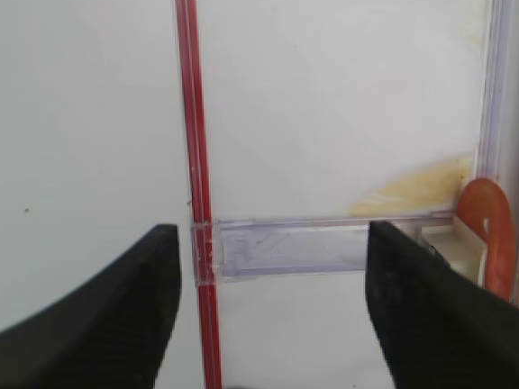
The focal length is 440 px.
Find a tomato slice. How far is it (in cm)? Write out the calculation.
Location: (483, 209)
Edge pixels: (472, 181), (512, 284)
Span in the image = √((512 − 472)² + (284 − 181)²) = 110 px
Real span ≈ 5.5 cm
Depth = focal length × real span / span in the image = 440 × 5.5 / 110 = 22.0 cm
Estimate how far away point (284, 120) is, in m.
0.25
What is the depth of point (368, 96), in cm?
24.4
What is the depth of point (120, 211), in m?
0.26
